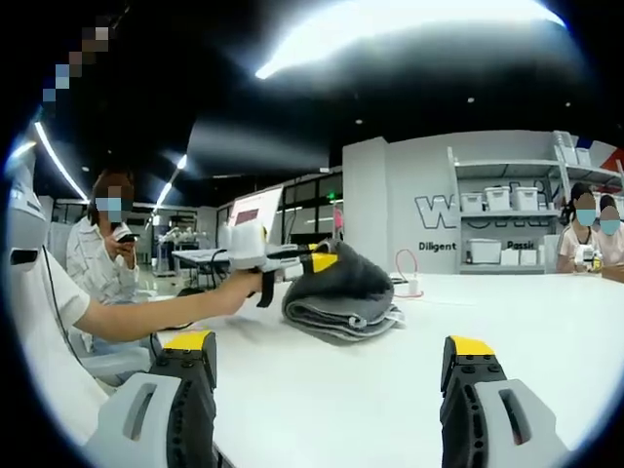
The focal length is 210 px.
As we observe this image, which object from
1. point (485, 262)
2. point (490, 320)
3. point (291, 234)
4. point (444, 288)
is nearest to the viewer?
point (490, 320)

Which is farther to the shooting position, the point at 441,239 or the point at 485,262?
the point at 441,239

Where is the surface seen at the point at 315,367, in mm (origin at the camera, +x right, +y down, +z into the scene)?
(-11, 160, 233)

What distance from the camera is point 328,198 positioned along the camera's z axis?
4136mm

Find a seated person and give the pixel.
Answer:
[97,253]

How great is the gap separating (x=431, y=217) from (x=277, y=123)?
245.4cm

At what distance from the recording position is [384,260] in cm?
270.0

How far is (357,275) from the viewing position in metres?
0.384

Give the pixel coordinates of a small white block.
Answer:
(408, 285)

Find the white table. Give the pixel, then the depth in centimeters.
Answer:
(390,390), 17.2 centimeters

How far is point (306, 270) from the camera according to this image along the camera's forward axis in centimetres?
33.9

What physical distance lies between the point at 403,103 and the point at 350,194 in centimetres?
155.8

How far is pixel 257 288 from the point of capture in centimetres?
33.2

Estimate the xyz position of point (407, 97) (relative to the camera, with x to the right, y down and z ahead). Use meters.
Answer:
(1.016, -1.802, 1.910)

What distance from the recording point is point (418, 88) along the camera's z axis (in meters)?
1.707

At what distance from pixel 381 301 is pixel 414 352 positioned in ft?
0.413

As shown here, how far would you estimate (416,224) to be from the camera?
8.664 feet

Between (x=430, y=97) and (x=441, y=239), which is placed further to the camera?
(x=441, y=239)

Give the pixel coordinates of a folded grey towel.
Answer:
[340, 296]

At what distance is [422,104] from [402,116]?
1.280 feet

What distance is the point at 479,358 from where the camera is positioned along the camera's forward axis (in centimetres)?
6.4
